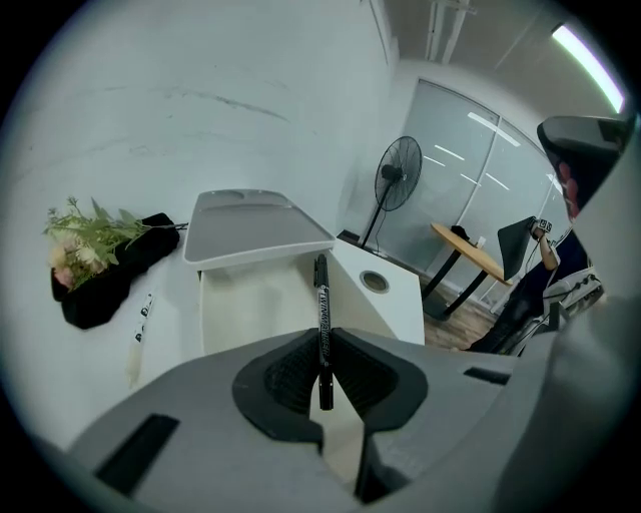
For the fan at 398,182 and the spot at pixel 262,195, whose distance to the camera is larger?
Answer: The fan at 398,182
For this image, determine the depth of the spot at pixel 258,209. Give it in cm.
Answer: 25.8 centimetres
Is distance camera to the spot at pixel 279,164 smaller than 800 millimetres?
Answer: Yes
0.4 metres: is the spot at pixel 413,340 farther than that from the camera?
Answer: No
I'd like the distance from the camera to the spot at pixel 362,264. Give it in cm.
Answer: 35.4 centimetres
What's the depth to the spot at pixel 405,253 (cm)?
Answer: 205.4 centimetres
